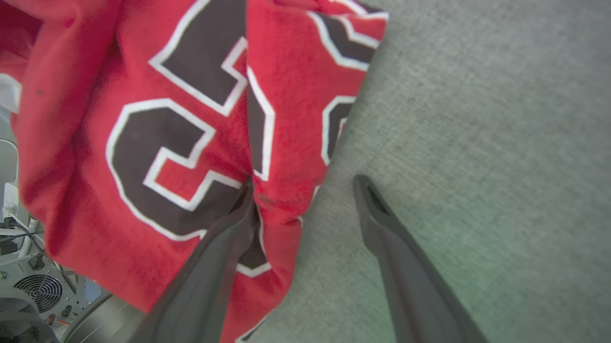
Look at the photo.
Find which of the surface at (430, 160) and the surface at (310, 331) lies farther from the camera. surface at (310, 331)
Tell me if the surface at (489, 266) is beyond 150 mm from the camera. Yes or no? no
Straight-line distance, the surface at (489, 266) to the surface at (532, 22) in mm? 78
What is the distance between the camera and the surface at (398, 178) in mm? 81
